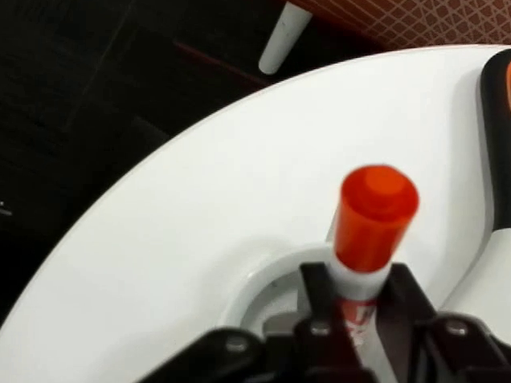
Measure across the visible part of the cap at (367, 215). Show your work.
Real size ≈ 1.6 cm
Opposite edges: (340, 201), (403, 235)
Size in pixels = √((403 - 340)² + (235 - 201)²) = 72 px
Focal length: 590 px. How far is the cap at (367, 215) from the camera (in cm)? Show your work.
Depth = focal length · real size / size in pixels = 590 · 1.6 / 72 = 13.1 cm
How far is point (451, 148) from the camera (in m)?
0.344
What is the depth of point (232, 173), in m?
0.338
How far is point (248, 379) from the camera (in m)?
0.115
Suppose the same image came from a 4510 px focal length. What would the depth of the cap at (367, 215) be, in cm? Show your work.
Depth = focal length · real size / size in pixels = 4510 · 1.6 / 72 = 100.2 cm
